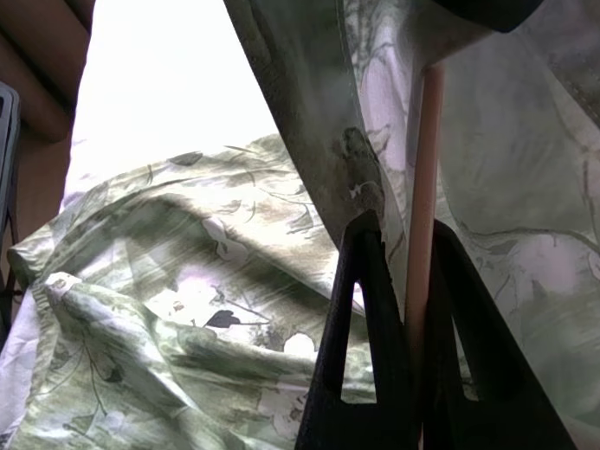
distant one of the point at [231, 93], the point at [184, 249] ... point at [231, 93]
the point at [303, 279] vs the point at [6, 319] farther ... point at [6, 319]
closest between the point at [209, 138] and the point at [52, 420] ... point at [52, 420]
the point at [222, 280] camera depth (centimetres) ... 41.0
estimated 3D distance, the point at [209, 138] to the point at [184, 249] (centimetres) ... 10.9
